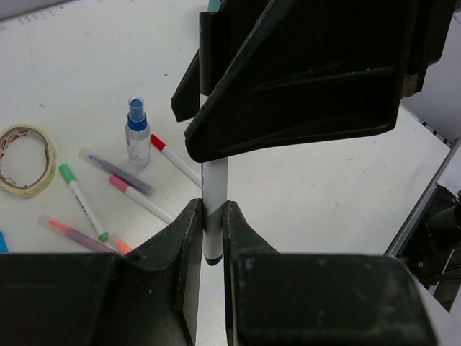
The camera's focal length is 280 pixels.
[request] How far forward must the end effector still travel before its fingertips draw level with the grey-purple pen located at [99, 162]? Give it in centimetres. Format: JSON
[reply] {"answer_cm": 18.9}
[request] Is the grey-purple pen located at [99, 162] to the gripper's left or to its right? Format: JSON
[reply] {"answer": "left"}
